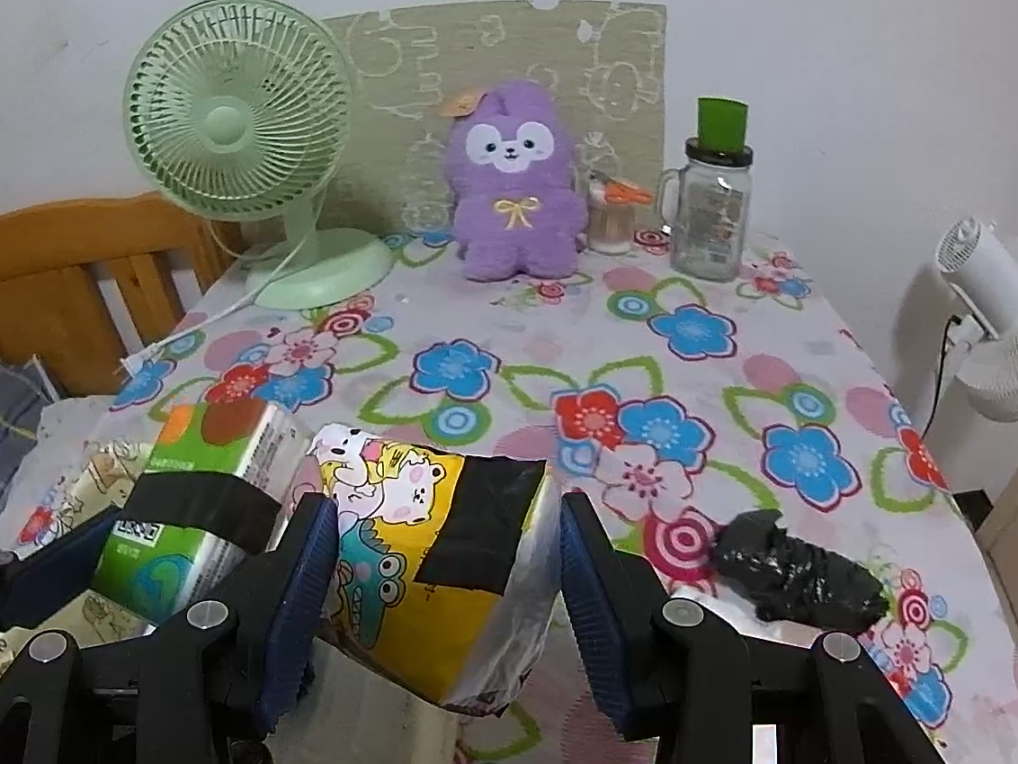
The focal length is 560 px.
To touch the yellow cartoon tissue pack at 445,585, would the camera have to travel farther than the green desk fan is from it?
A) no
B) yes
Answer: A)
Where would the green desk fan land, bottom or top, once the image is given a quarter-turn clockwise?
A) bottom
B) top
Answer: B)
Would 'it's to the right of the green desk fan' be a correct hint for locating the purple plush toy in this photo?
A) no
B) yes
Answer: B)
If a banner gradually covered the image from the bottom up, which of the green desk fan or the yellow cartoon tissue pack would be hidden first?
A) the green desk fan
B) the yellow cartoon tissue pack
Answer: B)
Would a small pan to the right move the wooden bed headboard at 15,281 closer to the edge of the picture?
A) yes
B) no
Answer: A)
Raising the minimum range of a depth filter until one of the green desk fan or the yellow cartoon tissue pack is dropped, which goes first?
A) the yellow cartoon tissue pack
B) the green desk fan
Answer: A)
